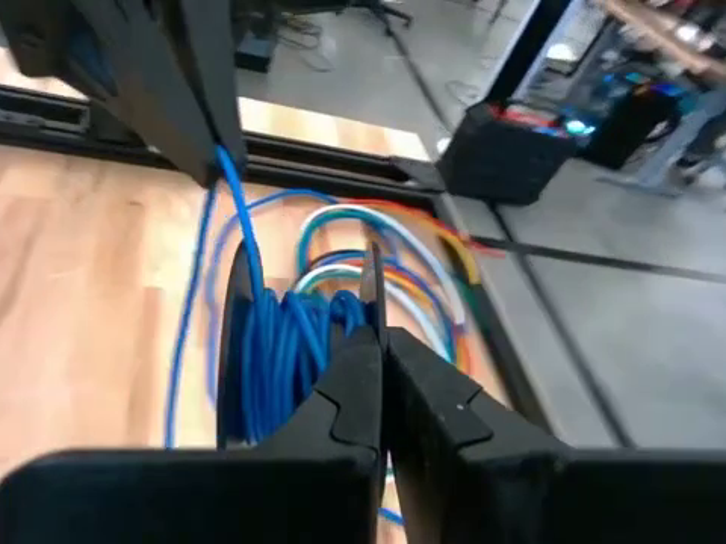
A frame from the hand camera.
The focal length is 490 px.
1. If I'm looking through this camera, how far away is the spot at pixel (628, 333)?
Somewhere near 199cm.
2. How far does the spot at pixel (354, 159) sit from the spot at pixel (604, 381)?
~151cm
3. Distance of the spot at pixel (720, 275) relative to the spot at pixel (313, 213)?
Roughly 283cm in a straight line.
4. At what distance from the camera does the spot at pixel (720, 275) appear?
261cm.
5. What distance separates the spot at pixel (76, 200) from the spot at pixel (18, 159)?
It's about 8cm.
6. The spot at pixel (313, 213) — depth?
Roughly 52cm from the viewpoint.
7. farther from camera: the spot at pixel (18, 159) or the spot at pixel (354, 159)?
It's the spot at pixel (354, 159).
